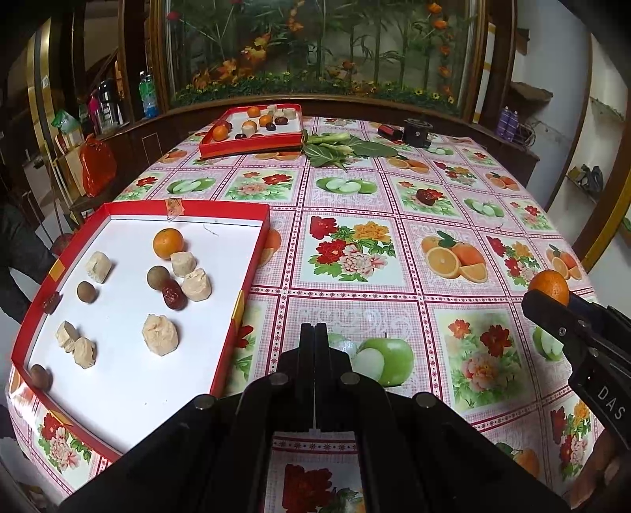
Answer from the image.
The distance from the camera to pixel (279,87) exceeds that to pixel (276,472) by 92.5 centimetres.
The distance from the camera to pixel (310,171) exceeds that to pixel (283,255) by 12.4 centimetres.
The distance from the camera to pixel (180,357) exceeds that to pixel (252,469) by 11.3 centimetres.
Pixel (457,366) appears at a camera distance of 16.1 centimetres.
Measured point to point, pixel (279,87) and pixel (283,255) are 124.7 centimetres apart.
